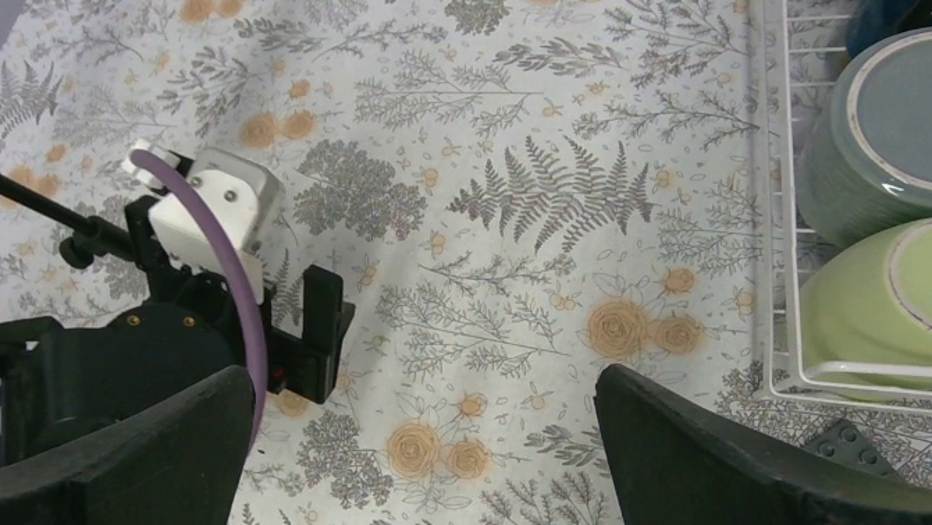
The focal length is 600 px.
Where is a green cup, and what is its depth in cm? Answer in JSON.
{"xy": [906, 301], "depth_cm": 25.8}
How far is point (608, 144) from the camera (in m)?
0.472
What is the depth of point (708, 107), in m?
0.459
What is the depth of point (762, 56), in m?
0.459
